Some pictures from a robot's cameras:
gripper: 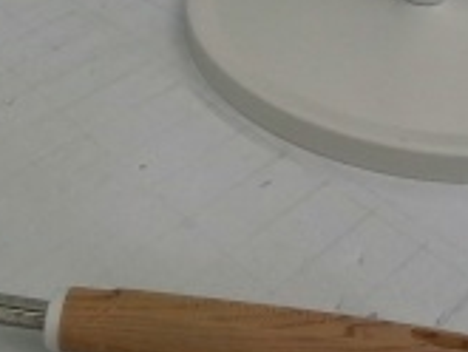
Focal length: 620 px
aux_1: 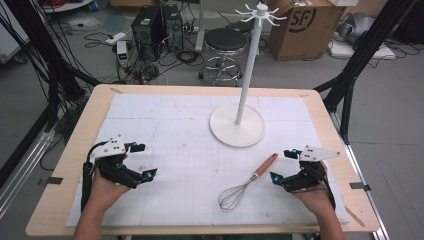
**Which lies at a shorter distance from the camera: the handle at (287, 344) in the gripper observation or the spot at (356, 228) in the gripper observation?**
handle at (287, 344) in the gripper observation

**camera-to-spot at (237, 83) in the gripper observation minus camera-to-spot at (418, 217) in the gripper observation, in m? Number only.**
0.032

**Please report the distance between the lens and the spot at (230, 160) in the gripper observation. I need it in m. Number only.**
0.226

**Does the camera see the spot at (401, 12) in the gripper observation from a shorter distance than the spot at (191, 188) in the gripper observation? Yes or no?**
no

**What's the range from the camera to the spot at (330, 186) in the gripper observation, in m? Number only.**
0.219

